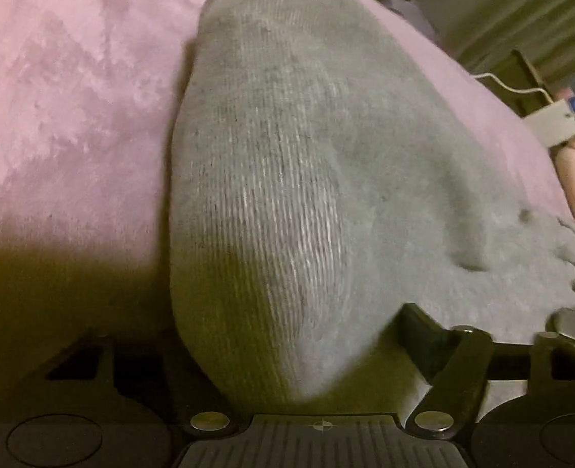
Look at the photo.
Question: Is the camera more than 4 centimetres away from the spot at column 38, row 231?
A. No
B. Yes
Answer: B. Yes

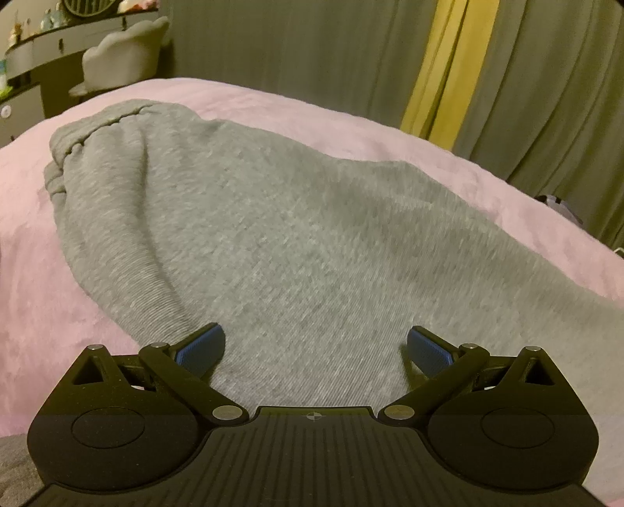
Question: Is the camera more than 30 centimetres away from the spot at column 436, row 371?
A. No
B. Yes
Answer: A. No

